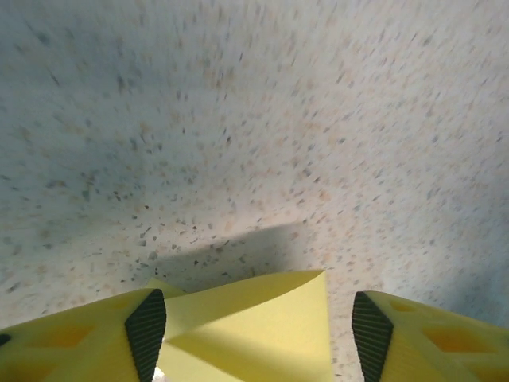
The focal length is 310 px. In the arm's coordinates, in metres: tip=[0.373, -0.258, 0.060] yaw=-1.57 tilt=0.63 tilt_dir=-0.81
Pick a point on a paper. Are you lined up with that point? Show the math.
Paper: at (255, 329)
Spot straight below the gripper: (205, 260)
Offset right in the picture: about 0.010 m
Offset up in the picture: about -0.020 m
Picture right, in the arm's axes = (cos(yaw), sin(yaw)) = (cos(-1.57), sin(-1.57)) = (0.001, -1.000)
Picture up, in the arm's axes = (-sin(yaw), cos(yaw)) = (1.000, 0.001)
Move = offset right * picture right + offset up * picture up = 0.010 * (0.001, -1.000) + (-0.020) * (1.000, 0.001) = (-0.020, -0.010) m
New position = tip + move = (0.373, -0.258) + (-0.020, -0.010) = (0.353, -0.268) m
Distance to move = sqrt((-0.020)^2 + (-0.010)^2) = 0.022 m
Lined up (within 0.02 m)? 0.022 >= 0.02, so no
